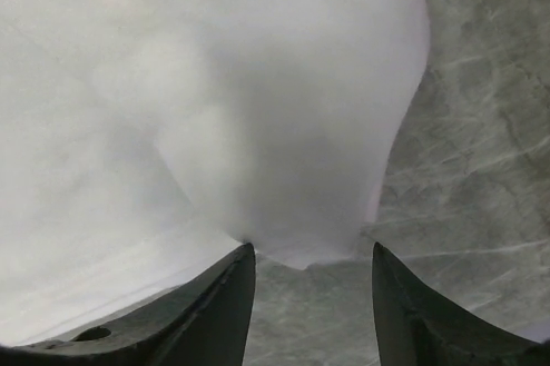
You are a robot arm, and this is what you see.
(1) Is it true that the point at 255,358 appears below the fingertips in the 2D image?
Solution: Yes.
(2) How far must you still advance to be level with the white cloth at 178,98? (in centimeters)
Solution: 1.5 centimetres.
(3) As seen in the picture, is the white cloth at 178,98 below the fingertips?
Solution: No.
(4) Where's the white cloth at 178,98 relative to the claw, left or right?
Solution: Left.
